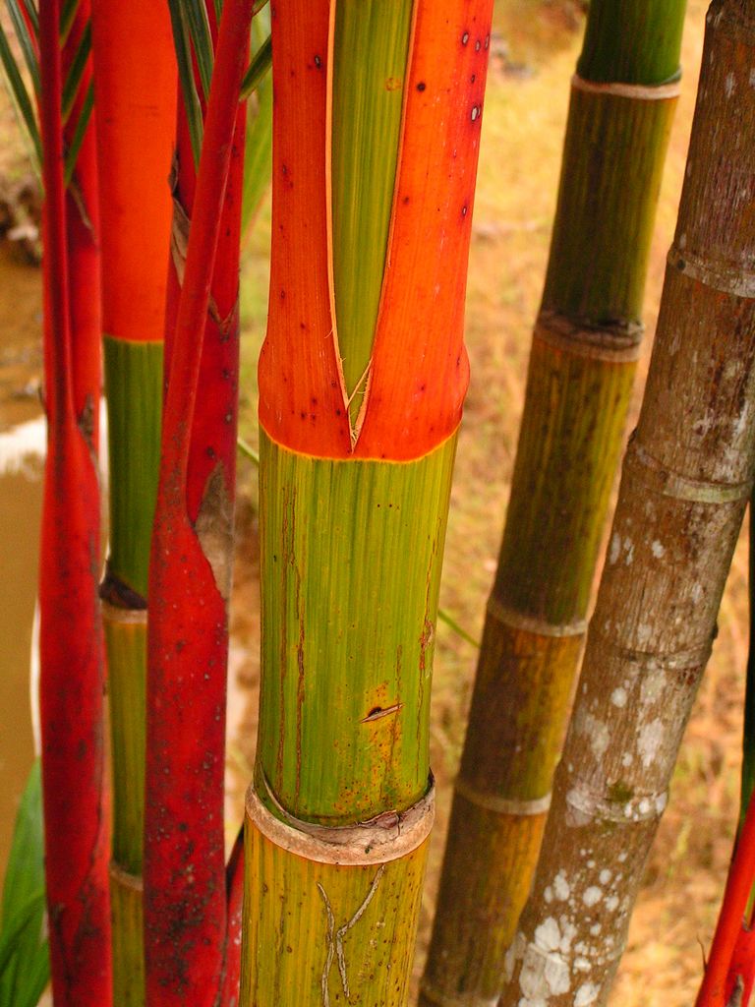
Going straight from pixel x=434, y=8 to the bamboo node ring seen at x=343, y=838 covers 18.4 centimetres.
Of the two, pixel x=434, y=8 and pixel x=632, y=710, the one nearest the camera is pixel x=434, y=8.
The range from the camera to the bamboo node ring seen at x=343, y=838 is 41.3 centimetres.
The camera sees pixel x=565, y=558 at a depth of 59.0 centimetres.
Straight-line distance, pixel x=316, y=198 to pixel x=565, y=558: 25.0 centimetres.
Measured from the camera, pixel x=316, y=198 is 36.5 centimetres away.
